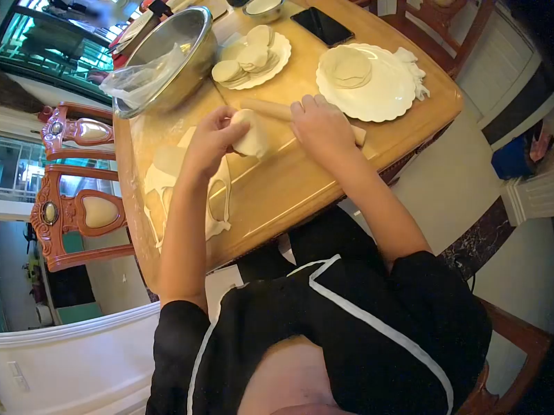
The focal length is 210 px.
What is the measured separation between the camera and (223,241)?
392 millimetres

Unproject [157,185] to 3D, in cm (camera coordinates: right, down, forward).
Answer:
(-29.5, -5.6, 46.9)

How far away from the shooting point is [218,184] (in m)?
0.40

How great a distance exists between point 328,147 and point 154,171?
430 mm

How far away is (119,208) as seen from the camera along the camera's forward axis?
0.76m

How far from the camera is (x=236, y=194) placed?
385 millimetres

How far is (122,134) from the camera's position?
57.1 cm

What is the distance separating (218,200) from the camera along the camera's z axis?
396 mm

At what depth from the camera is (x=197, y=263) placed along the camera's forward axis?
1.025ft

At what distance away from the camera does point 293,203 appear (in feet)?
1.15

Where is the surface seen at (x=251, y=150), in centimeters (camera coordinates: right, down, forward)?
(-3.5, -8.3, 29.8)

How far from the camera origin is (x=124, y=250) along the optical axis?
1.854 ft

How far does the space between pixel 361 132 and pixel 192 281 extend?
354 mm

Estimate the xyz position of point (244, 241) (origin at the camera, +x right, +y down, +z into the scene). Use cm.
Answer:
(-5.8, 6.3, 38.1)
